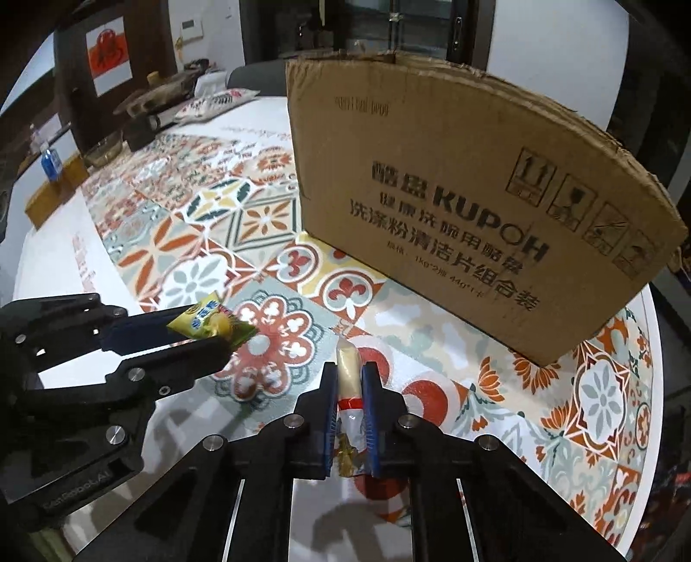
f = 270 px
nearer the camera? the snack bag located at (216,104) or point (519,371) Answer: Point (519,371).
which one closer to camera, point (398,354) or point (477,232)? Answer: Point (477,232).
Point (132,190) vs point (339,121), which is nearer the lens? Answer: Point (339,121).
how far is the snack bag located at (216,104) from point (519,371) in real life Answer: 806 mm.
